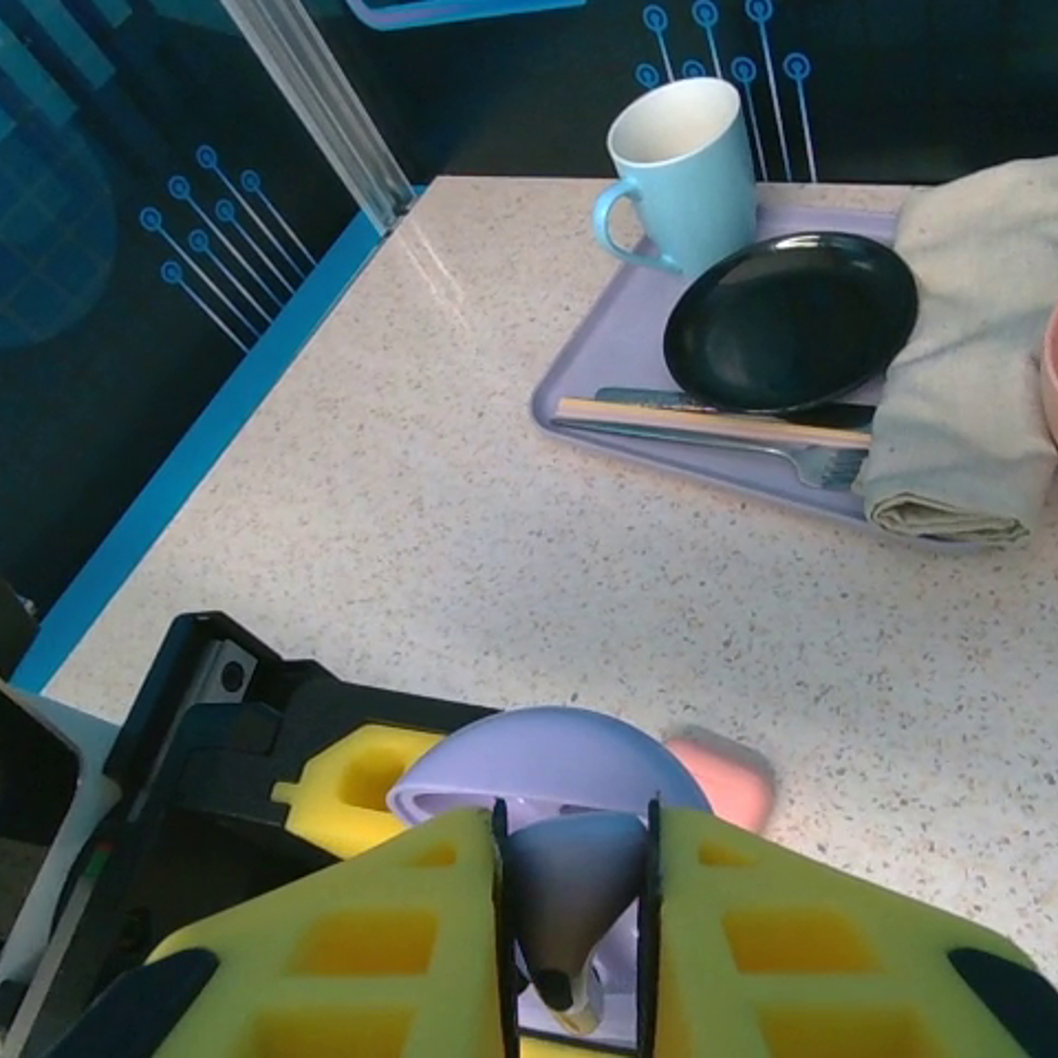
The black plate width, in centimetres?
14.6 cm
How wide must the gripper open to fit around the blue mug, in centimetres?
8.5 cm
Calculate the distance from the black plate located at 799,318 to the blue mug located at 677,144. Use centimetres.
14.0 cm
